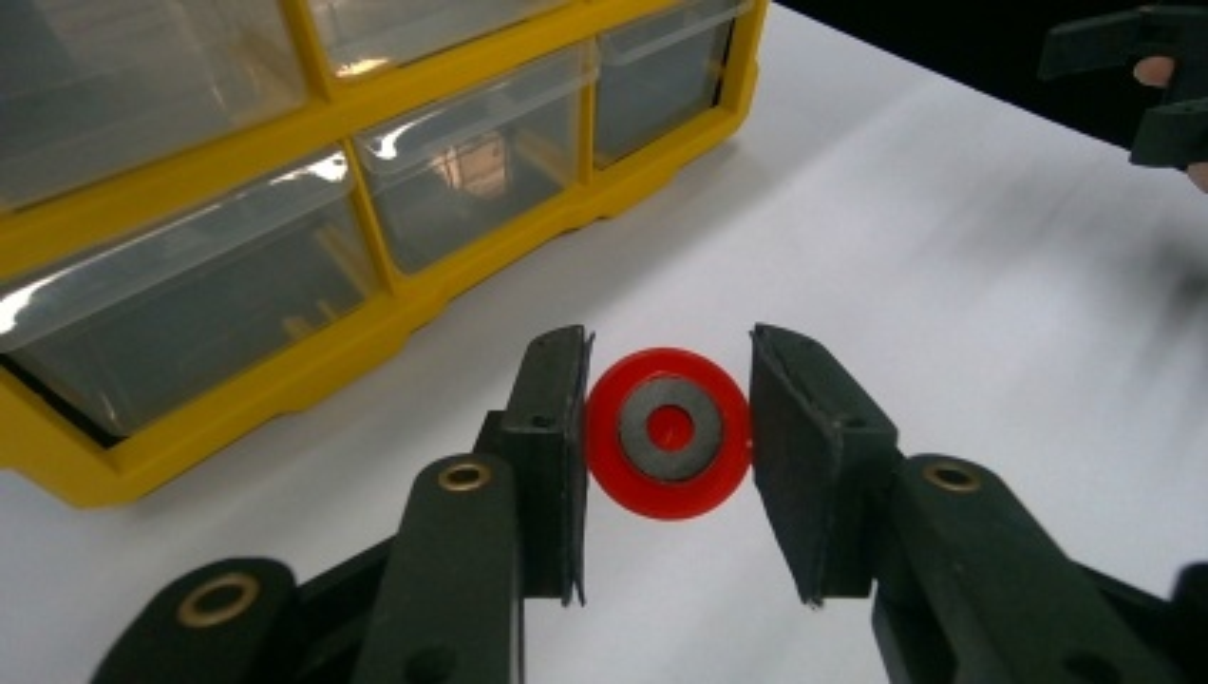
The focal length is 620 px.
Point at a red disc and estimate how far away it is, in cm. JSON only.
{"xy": [665, 500], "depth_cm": 8.9}
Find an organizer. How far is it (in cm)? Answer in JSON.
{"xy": [263, 203], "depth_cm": 20.3}
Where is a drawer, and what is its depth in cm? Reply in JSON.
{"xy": [143, 320], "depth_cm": 20.7}
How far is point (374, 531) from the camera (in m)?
0.237
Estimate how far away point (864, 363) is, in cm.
30.0
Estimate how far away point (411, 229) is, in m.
0.269
